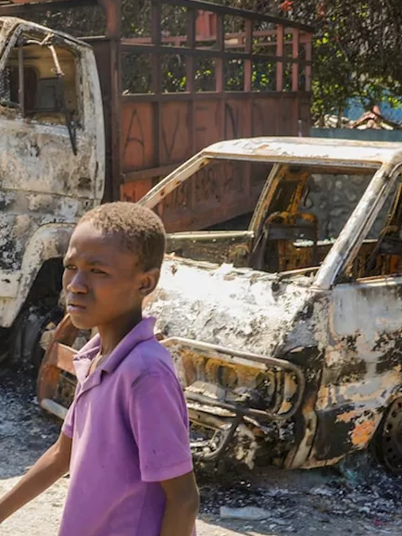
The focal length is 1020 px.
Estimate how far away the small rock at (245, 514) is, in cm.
448.8
